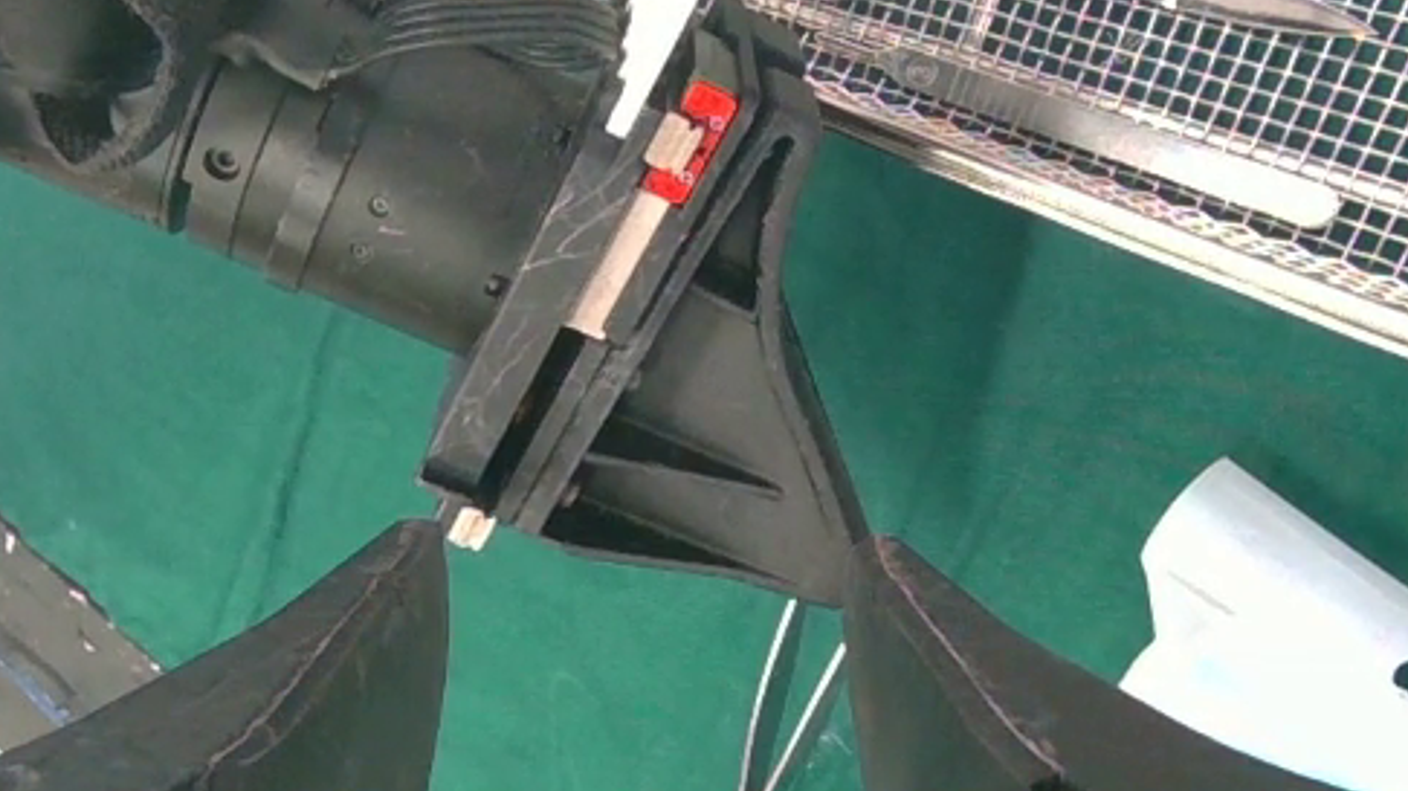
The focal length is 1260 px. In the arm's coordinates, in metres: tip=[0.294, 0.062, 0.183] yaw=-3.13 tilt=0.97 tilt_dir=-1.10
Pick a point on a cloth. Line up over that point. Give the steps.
Cloth: at (181, 415)
Spot straight below the gripper: (1051, 461)
Offset right in the picture ≈ -0.334 m
Offset up in the picture ≈ 0.002 m
Picture right, in the arm's axes = (cos(yaw), sin(yaw)) = (cos(-3.13), sin(-3.13)) = (-1.000, -0.012)
Picture up, in the arm's axes = (-sin(yaw), cos(yaw)) = (0.012, -1.000)
Move = offset right × picture right + offset up × picture up = -0.334 × (-1.000, -0.012) + 0.002 × (0.012, -1.000) = (0.334, 0.002) m
New position = tip + move = (0.294, 0.062) + (0.334, 0.002) = (0.628, 0.064) m
Distance to move = √(0.334² + 0.002²) = 0.334 m
Lined up to begin with (within 0.02 m)? 0.334 ≥ 0.02, so no
